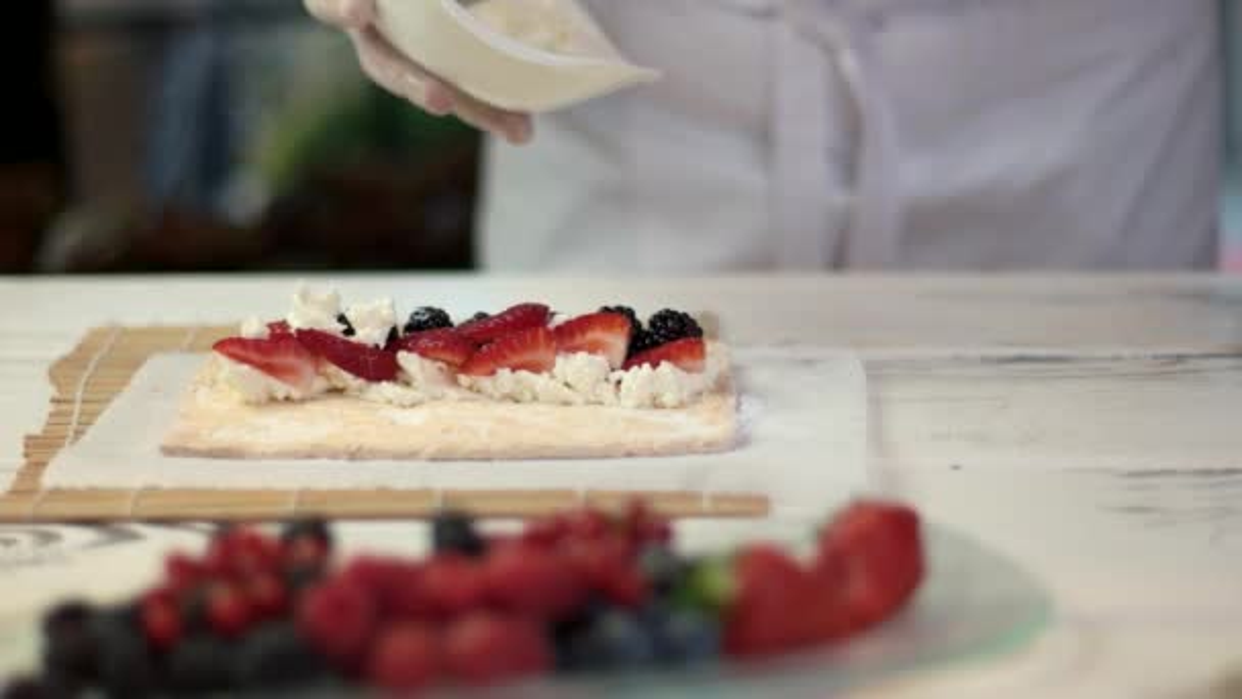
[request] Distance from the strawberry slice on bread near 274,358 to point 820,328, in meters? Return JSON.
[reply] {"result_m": 0.30}
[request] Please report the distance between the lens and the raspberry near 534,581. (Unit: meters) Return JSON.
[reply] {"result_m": 0.91}
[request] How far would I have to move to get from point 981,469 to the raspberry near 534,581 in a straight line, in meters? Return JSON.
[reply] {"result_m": 0.32}
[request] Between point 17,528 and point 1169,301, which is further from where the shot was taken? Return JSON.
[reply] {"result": "point 1169,301"}
